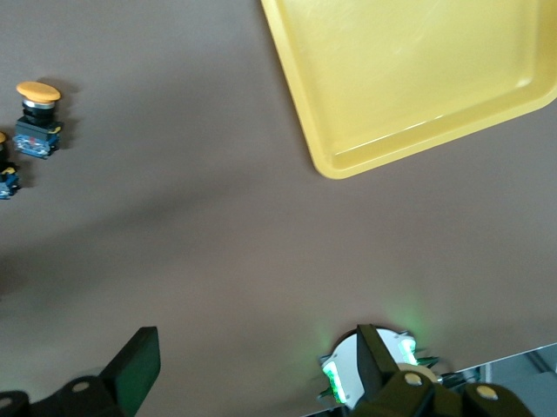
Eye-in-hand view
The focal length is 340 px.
Prompt: Check the distance from my fingertips to the yellow-capped button located at column 36, row 91.
Response: 36.9 centimeters

Prompt: How far is the yellow tray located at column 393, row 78 in front of your fingers, counting only the gripper's forward direction?
Response: 27.7 centimeters

Prompt: Looking at the image, how far left or right of the fingertips is the yellow tray?
Response: 15.5 centimeters to the right

